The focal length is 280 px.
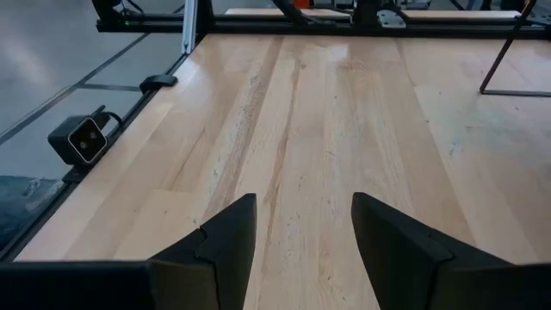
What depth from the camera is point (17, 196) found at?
309mm

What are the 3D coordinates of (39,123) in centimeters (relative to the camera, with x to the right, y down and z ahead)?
(-157.8, -22.0, 182.5)

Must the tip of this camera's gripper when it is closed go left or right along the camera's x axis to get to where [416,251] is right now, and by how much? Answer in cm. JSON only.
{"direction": "right", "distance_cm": 2.2}

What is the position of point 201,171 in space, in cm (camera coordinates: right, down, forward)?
(-8.9, 1.8, 32.9)

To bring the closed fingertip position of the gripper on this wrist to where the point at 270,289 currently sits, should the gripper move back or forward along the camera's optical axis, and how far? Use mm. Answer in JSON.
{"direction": "forward", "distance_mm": 120}

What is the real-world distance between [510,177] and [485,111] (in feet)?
0.44

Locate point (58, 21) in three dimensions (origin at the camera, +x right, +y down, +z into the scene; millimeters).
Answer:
(-2622, -1630, 3307)

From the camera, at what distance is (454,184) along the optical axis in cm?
30.2

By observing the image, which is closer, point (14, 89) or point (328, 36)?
point (328, 36)

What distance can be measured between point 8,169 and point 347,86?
1934 millimetres

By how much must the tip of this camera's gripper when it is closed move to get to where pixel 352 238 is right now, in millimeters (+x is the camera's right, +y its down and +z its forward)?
(60, 58, 150)

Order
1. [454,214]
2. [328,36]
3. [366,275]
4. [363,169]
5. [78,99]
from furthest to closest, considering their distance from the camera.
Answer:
[78,99], [328,36], [363,169], [454,214], [366,275]

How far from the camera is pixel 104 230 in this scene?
27.6 centimetres

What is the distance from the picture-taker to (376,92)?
44.4 centimetres

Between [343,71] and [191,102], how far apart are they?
267 millimetres

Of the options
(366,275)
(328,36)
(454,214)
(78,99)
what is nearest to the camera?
(366,275)

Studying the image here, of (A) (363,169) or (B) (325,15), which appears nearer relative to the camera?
(A) (363,169)

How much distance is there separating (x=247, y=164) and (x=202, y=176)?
0.05 m

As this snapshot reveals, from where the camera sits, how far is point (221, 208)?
0.29 meters

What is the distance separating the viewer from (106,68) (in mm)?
2381

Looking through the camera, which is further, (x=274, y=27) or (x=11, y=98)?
(x=11, y=98)

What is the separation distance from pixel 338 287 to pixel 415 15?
0.66 metres

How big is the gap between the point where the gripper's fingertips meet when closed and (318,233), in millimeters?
168

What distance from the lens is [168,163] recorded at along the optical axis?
0.34 metres

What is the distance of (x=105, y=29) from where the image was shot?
678 mm

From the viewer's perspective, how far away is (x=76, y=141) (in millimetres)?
314

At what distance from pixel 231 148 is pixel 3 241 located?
246mm
